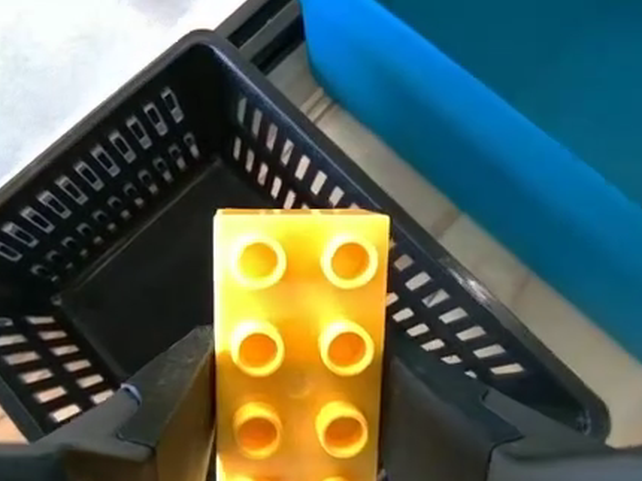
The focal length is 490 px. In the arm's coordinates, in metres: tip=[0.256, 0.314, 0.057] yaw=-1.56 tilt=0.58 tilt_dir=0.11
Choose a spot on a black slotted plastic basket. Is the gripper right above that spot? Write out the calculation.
Black slotted plastic basket: pixel (70, 278)
Going straight down, the gripper lands at: (297, 351)
Offset right in the picture ≈ -0.080 m
Offset up in the picture ≈ 0.030 m
Picture right, in the arm's axes = (cos(yaw), sin(yaw)) = (cos(-1.56), sin(-1.56)) = (0.011, -1.000)
Picture up, in the arm's axes = (-sin(yaw), cos(yaw)) = (1.000, 0.011)
Move = offset right · picture right + offset up · picture up = -0.080 · (0.011, -1.000) + 0.030 · (1.000, 0.011) = (0.029, 0.080) m
Target = tip + move = (0.256, 0.314) + (0.029, 0.080) = (0.285, 0.394) m
Length of the move = √(0.029² + 0.080²) = 0.085 m
Lined up (within 0.02 m)? 0.085 ≥ 0.02, so no
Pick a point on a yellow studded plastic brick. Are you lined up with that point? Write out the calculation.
Yellow studded plastic brick: pixel (303, 366)
Going straight down, the gripper lands at: (297, 351)
Offset right in the picture ≈ 0.001 m
Offset up in the picture ≈ -0.004 m
Picture right, in the arm's axes = (cos(yaw), sin(yaw)) = (cos(-1.56), sin(-1.56)) = (0.011, -1.000)
Picture up, in the arm's axes = (-sin(yaw), cos(yaw)) = (1.000, 0.011)
Move = offset right · picture right + offset up · picture up = 0.001 · (0.011, -1.000) + (-0.004) · (1.000, 0.011) = (-0.004, -0.001) m
Target = tip + move = (0.256, 0.314) + (-0.004, -0.001) = (0.252, 0.313) m
Length of the move = √((-0.004)² + (-0.001)²) = 0.004 m
Lined up (within 0.02 m)? 0.004 < 0.02, so yes
